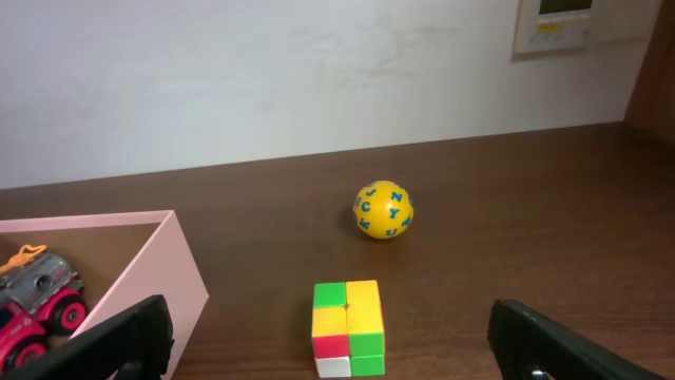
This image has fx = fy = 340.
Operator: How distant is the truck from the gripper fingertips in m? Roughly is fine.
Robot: 0.30 metres
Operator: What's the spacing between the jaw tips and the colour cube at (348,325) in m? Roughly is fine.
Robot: 0.15 metres
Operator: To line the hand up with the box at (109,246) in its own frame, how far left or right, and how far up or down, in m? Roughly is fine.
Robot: left: 0.20 metres, down: 0.10 metres
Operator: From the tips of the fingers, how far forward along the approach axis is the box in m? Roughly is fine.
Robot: 0.17 metres
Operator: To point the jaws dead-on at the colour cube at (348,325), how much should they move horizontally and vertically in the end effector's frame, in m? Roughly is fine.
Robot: right: 0.01 metres, down: 0.11 metres
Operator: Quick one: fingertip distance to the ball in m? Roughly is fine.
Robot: 0.27 metres
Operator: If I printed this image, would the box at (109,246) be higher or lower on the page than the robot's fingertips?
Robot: higher
